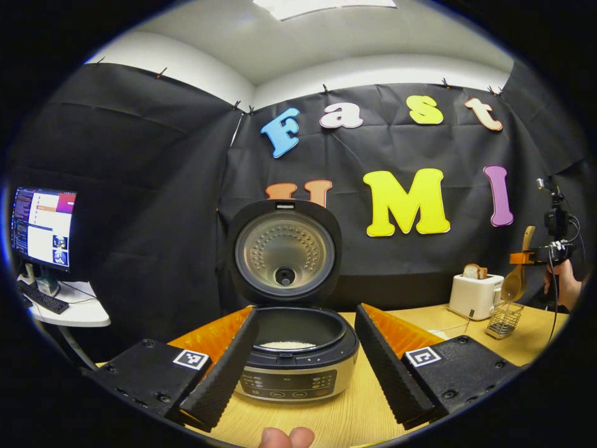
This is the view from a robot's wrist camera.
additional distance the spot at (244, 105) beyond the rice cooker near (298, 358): 97.6 centimeters.
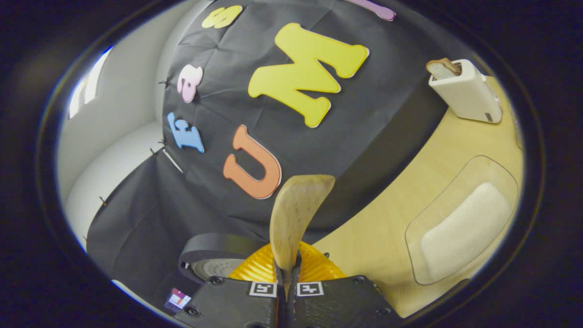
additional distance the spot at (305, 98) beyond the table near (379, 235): 11.9 centimeters.
